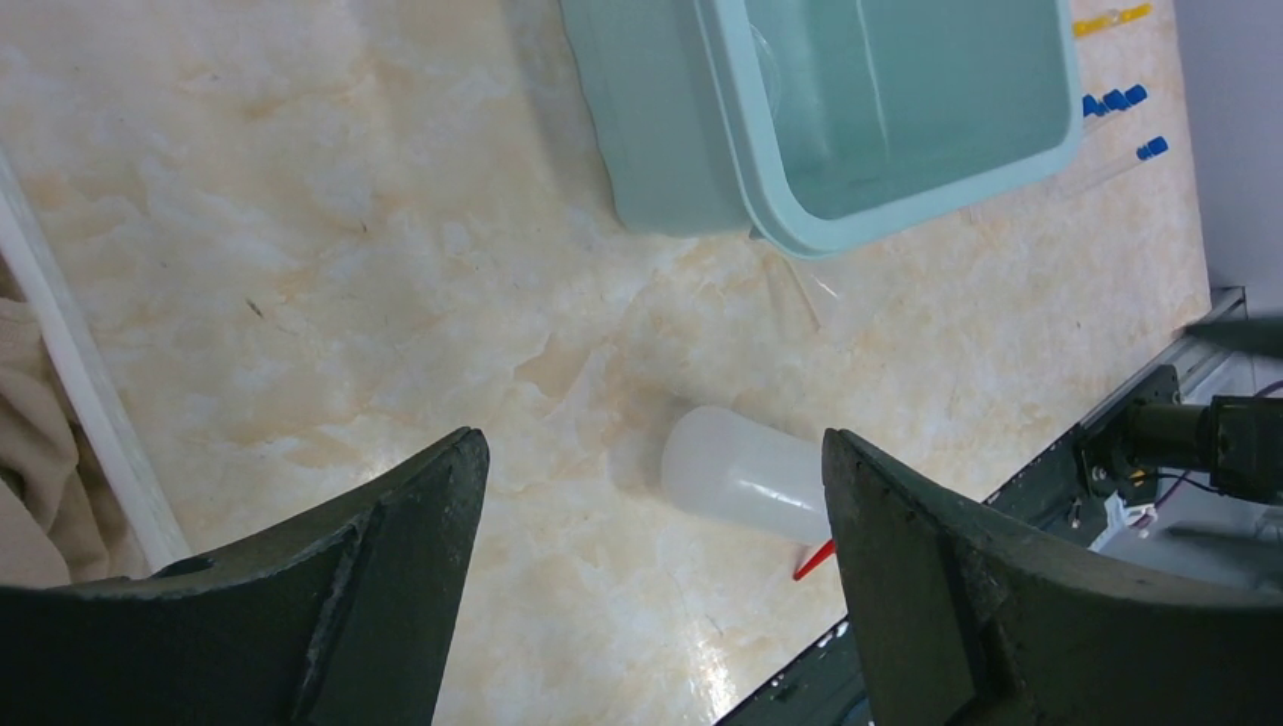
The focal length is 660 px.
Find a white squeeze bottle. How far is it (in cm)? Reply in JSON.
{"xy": [742, 469], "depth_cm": 33.2}
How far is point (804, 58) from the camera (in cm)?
40.8
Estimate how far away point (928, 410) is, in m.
0.490
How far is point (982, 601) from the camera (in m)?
0.077
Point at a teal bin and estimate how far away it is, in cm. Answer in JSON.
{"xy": [817, 121], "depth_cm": 41.6}
